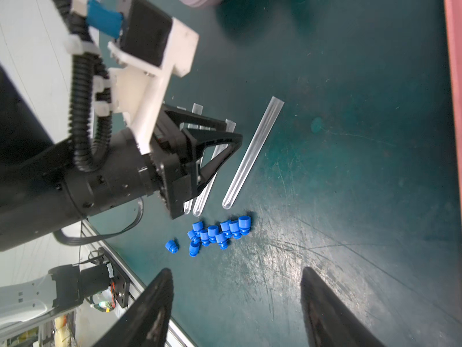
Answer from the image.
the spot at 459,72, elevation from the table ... 15 millimeters
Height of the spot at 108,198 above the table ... 159 millimeters
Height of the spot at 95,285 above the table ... 44 millimeters
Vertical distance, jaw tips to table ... 142 millimeters
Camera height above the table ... 219 millimeters
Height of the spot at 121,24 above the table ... 174 millimeters
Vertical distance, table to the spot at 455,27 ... 15 millimeters
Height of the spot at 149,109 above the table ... 151 millimeters
